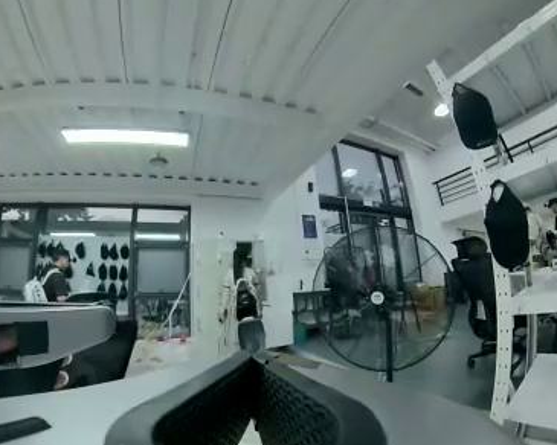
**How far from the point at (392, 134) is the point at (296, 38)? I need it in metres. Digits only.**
5.70

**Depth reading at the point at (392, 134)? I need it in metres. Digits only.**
6.14

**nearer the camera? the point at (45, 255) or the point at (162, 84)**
point at (162, 84)

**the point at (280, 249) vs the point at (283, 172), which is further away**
point at (280, 249)

